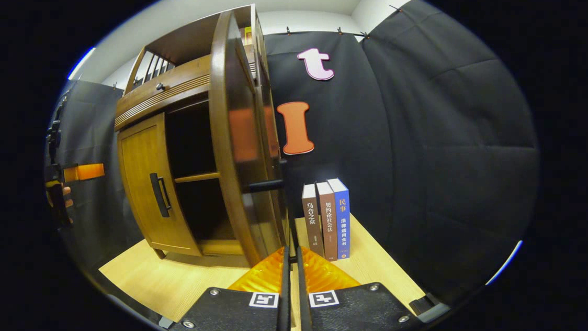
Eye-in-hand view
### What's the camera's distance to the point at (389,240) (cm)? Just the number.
54.7

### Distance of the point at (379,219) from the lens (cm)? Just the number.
53.8

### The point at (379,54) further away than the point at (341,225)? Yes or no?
yes

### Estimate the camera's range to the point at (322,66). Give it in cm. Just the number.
49.8

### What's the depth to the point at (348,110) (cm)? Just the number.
50.5

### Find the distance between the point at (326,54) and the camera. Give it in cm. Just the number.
50.5

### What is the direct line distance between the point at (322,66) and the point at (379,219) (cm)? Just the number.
65.4

